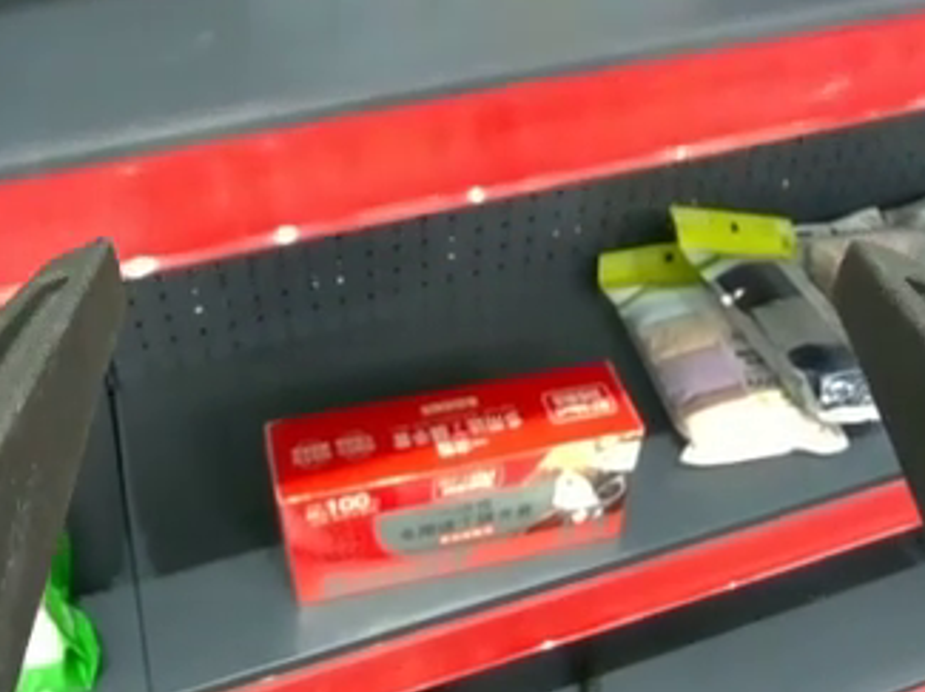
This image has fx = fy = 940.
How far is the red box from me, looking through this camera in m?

~0.585 m

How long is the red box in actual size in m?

~0.236 m

